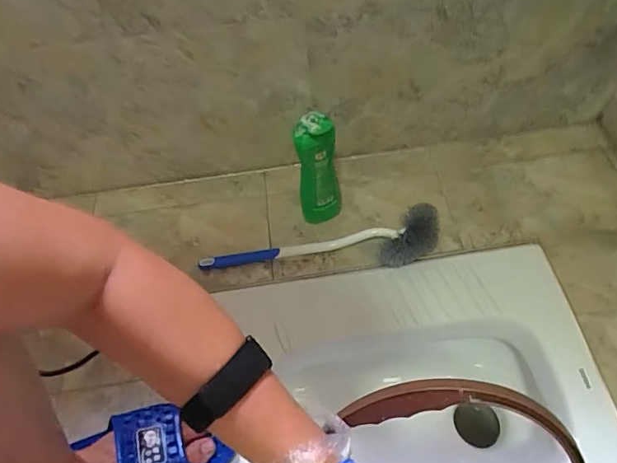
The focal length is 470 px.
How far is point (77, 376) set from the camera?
2.187 feet

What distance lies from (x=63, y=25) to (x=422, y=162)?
565 millimetres

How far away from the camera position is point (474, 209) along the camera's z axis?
2.486ft

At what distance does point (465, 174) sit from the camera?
797mm

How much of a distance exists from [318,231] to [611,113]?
1.820ft

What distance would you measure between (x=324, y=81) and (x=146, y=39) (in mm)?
258

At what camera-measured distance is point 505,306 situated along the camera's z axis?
650 millimetres

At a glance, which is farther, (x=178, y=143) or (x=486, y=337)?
(x=178, y=143)

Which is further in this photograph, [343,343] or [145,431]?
[343,343]

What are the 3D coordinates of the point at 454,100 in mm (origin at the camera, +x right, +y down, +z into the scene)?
(240, -216, 762)

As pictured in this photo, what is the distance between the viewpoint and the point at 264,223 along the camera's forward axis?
799 mm

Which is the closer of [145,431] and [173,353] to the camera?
[173,353]

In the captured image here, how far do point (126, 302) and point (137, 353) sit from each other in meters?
0.035

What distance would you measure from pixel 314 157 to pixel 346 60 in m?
0.161

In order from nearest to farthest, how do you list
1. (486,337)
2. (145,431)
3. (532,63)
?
1. (145,431)
2. (486,337)
3. (532,63)

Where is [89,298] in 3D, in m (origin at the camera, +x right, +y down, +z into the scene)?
(-0.127, 0.039, 0.277)

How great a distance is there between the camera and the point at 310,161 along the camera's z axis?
0.670 m

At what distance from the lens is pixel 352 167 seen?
0.837 metres

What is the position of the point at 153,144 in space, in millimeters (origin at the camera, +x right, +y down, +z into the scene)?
(-258, -145, 800)

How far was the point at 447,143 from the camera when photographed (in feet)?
2.758

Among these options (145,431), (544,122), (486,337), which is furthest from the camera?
(544,122)

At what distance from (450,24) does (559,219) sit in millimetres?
353

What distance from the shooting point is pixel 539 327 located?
24.41 inches
